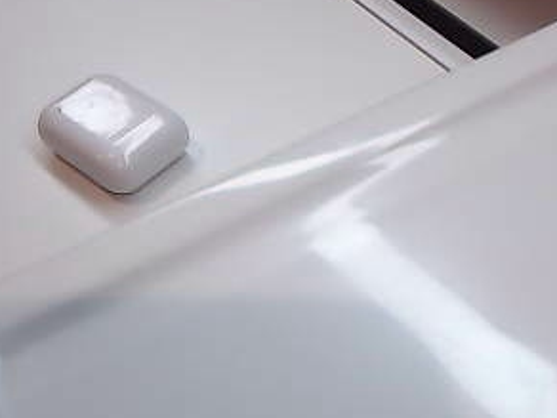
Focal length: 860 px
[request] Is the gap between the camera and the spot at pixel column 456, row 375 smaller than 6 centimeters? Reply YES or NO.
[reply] NO
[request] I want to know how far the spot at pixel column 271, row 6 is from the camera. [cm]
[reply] 43.9 centimeters
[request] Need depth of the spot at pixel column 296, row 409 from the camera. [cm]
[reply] 11.7 centimeters
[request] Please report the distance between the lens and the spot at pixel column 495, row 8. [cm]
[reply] 42.7 centimeters
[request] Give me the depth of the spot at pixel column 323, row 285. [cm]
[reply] 13.1 centimeters
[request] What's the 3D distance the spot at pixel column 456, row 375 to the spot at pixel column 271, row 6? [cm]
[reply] 34.3 centimeters
